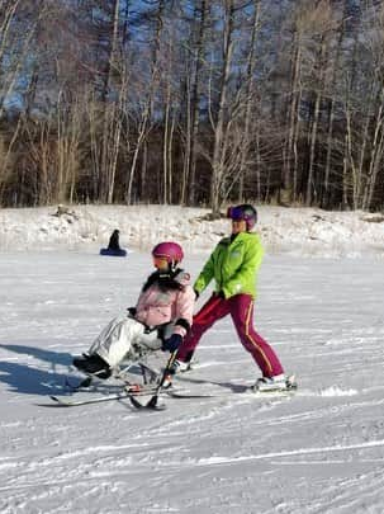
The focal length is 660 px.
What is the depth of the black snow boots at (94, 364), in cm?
497.3
